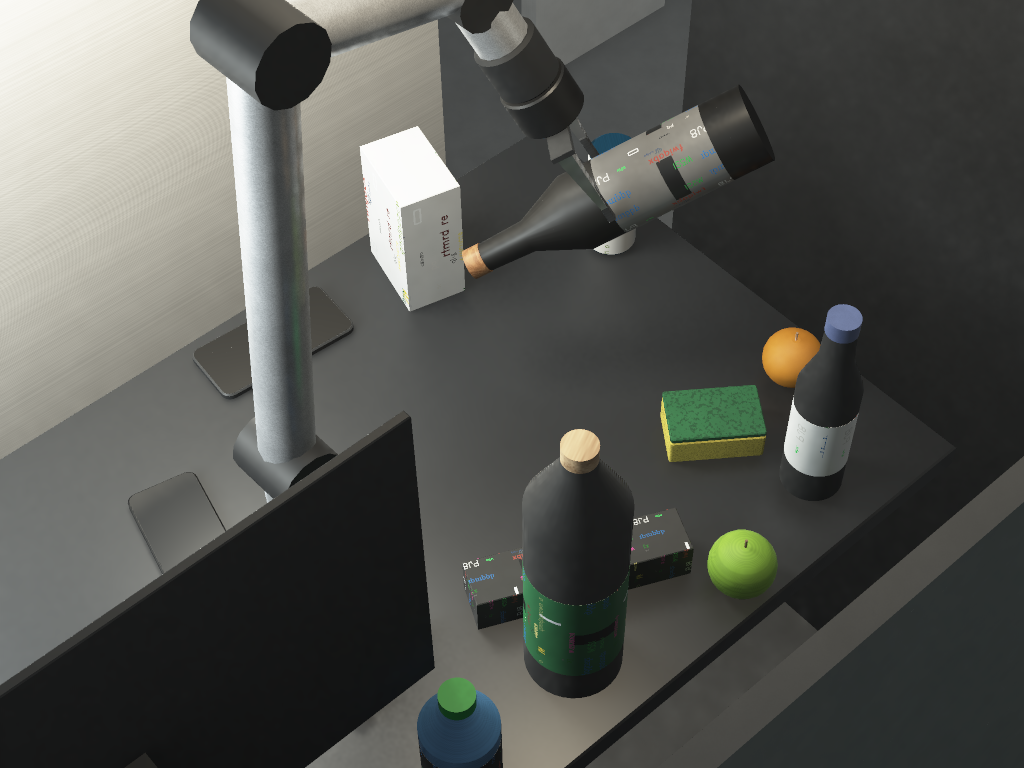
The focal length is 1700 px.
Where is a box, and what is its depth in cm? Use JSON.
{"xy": [414, 217], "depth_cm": 166.4}
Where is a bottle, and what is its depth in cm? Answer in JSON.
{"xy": [576, 569], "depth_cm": 132.1}
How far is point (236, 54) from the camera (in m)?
1.104
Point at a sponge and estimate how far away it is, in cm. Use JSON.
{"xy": [713, 423], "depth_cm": 162.3}
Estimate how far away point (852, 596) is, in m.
2.467
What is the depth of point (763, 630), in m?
2.606
